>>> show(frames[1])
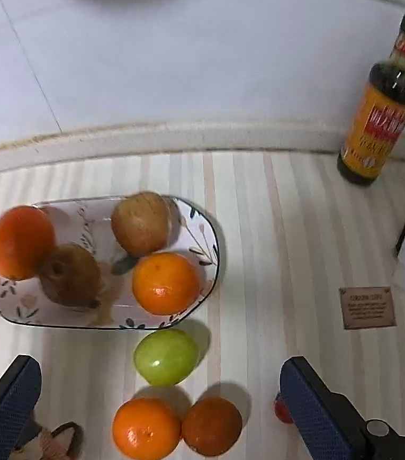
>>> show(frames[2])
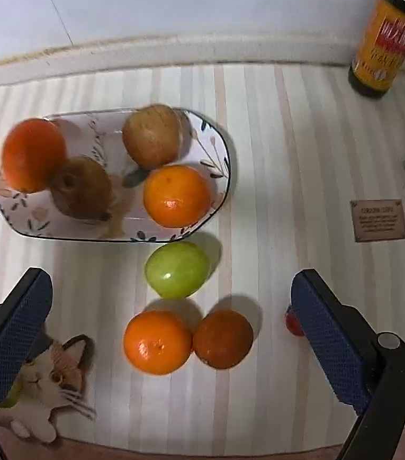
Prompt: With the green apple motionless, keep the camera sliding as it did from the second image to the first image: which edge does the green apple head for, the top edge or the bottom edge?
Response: The bottom edge

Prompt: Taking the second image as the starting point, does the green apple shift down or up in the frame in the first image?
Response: Down

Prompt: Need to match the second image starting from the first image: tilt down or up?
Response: Down

